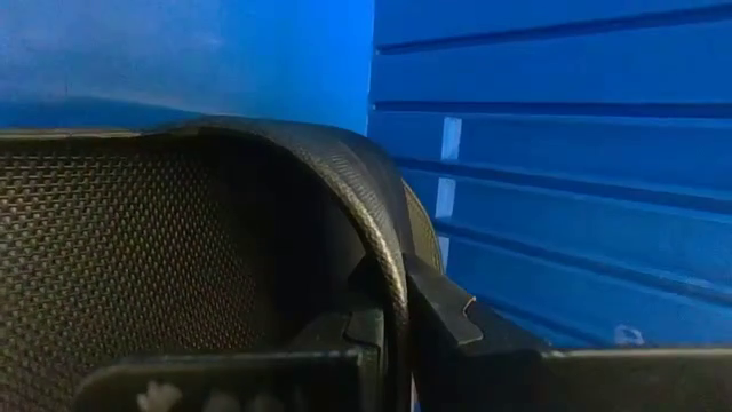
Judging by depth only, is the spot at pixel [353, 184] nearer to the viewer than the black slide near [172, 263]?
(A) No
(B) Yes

(B)

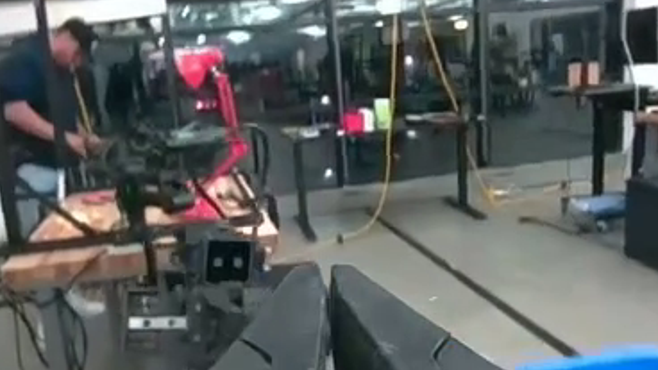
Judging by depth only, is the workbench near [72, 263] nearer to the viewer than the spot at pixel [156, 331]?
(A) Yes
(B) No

(B)

